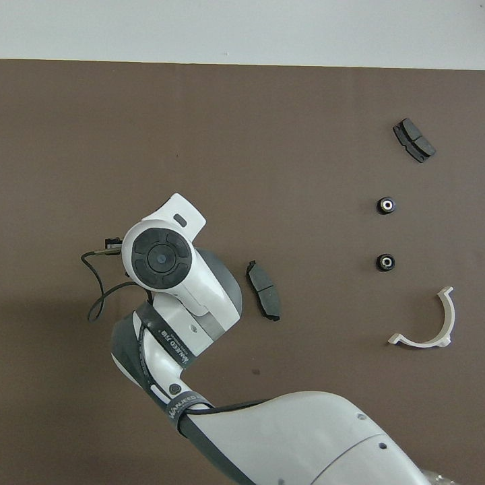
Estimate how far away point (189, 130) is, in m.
0.92
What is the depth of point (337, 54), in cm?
94.1
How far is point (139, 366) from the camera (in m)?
0.55
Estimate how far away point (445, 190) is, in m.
0.90
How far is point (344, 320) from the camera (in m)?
0.86
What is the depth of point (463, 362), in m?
0.85
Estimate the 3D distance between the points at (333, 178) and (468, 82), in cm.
34.7
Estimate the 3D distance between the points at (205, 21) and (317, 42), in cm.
23.3
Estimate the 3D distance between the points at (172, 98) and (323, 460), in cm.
72.5
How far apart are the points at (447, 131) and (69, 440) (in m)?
0.94
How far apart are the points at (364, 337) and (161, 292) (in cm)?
50.2
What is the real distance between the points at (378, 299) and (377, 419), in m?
0.22
